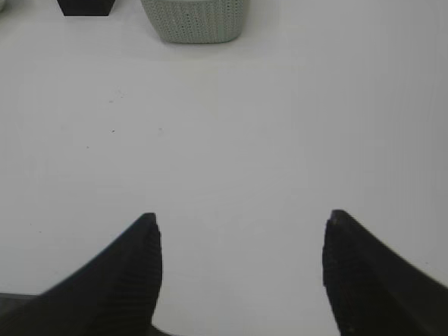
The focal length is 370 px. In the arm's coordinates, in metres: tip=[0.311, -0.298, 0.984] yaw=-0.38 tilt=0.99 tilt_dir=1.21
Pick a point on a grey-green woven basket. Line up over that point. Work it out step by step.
Grey-green woven basket: at (192, 10)
Spot straight below the gripper: (243, 320)
Error right in the image ≈ -0.058 m
Error up in the image ≈ 0.357 m
Image right, in the arm's axes = (cos(yaw), sin(yaw)) = (cos(-0.38), sin(-0.38)) = (0.929, -0.371)
Image up, in the arm's axes = (-sin(yaw), cos(yaw)) = (0.371, 0.929)
Move = error right × image right + error up × image up = -0.058 × (0.929, -0.371) + 0.357 × (0.371, 0.929) = (0.079, 0.353) m
Goal = tip + move = (0.311, -0.298) + (0.079, 0.353) = (0.390, 0.055) m
Distance to move = √(0.079² + 0.353²) = 0.362 m
Already lined up (within 0.02 m)? 0.362 ≥ 0.02, so no
